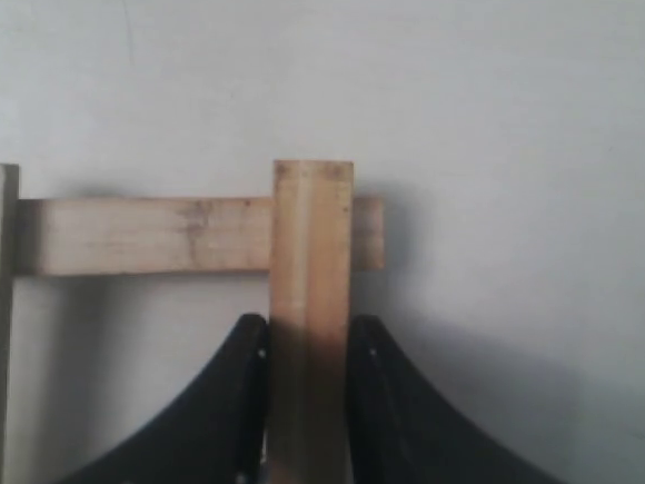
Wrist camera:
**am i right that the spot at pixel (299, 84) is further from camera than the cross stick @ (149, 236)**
yes

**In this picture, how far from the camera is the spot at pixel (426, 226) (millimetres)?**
The depth is 149 mm.

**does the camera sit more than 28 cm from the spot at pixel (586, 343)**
no

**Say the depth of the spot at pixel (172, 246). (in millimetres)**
It's about 117 mm away.

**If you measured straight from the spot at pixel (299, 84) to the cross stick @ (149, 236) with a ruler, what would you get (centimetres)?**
Estimated: 6.1 cm.

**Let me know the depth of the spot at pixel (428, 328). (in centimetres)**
Somewhere near 14.8 cm.

